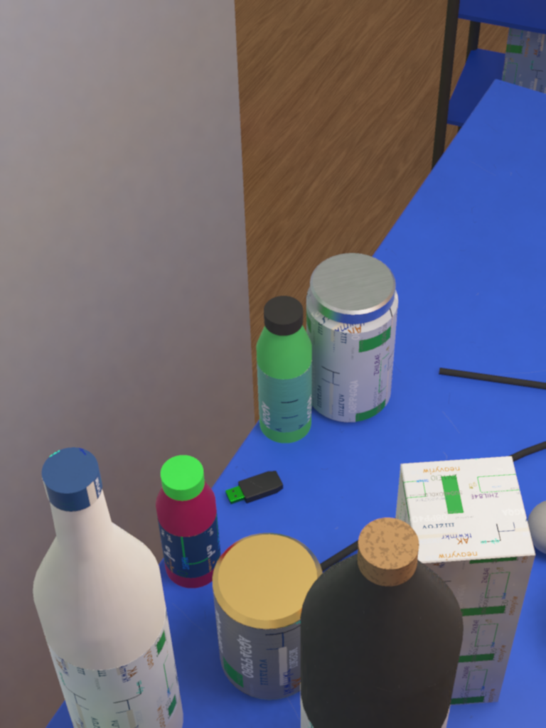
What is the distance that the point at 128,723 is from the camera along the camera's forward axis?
822 mm

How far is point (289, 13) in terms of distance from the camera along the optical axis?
9.916 ft

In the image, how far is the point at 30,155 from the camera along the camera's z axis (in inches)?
48.39

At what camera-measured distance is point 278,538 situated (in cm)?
87.0

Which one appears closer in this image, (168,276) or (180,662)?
(180,662)

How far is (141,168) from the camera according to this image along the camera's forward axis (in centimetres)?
143.7

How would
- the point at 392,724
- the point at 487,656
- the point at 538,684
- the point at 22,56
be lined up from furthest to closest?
the point at 22,56
the point at 538,684
the point at 487,656
the point at 392,724

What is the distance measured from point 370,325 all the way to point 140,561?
318 mm

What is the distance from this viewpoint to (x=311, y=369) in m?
1.01

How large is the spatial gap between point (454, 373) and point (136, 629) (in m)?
0.45

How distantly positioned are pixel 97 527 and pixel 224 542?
0.31m

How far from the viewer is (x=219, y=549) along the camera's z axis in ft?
3.16

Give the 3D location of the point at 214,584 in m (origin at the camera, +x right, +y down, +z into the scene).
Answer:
(-0.039, 0.147, 0.850)

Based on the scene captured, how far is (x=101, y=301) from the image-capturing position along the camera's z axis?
57.72 inches

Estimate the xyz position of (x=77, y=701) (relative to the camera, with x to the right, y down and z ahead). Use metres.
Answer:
(-0.124, 0.214, 0.809)

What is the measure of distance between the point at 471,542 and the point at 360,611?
141 mm

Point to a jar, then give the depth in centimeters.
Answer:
(351, 335), 98.4 centimeters

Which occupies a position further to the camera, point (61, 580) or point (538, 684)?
point (538, 684)
